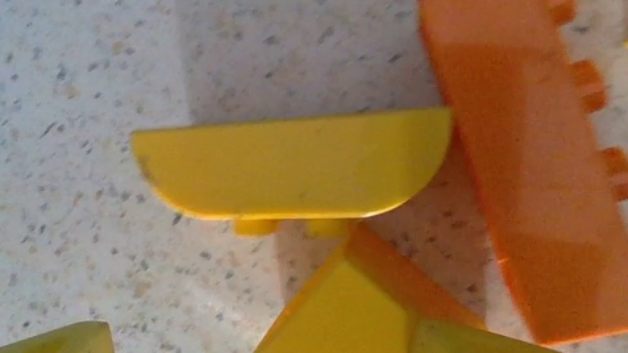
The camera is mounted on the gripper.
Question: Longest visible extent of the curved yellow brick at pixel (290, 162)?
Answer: 5.8 centimetres.

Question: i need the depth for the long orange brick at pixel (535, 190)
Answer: 8.5 centimetres.

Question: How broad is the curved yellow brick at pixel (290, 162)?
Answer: 1.9 centimetres.

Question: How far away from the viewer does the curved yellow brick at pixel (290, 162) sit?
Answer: 9.8 centimetres.

